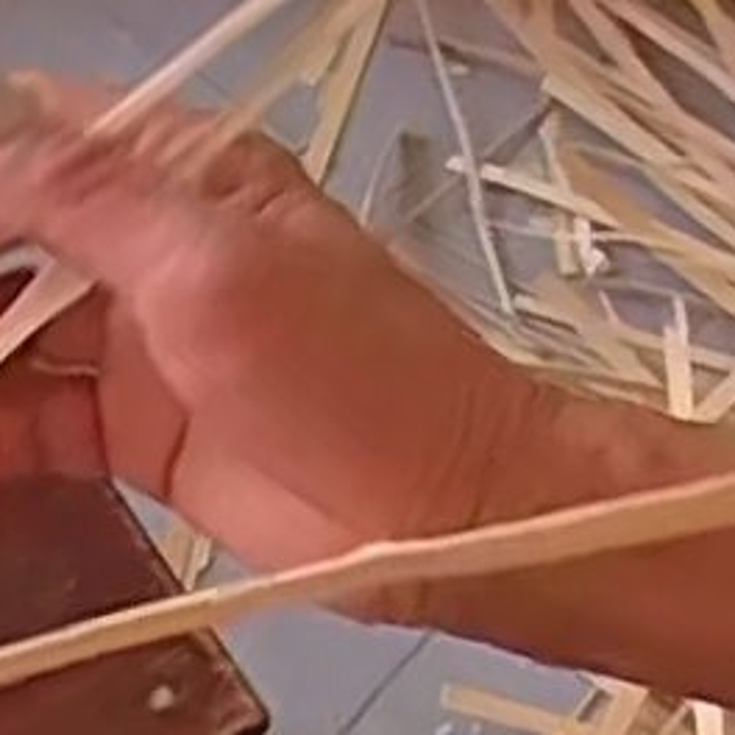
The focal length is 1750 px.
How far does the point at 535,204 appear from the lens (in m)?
1.00

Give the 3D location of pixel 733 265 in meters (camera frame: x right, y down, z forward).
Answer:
(0.202, -0.056, 0.955)

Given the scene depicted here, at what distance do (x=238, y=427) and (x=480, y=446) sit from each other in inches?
1.66

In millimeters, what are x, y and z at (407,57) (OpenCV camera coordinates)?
(25, -195, 1092)

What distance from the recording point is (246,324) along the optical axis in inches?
11.62

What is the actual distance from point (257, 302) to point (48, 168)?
0.144 ft

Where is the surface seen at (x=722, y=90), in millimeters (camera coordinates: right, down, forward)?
(214, -167, 1038)

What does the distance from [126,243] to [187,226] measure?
0.01m

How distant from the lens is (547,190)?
1.00 metres

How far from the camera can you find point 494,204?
3.303ft

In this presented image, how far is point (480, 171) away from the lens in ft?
3.38

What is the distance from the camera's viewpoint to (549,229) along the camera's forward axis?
3.238 feet

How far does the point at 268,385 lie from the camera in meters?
0.30

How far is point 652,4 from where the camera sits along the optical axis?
1.09 m

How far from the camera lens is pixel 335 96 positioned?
1.07 metres
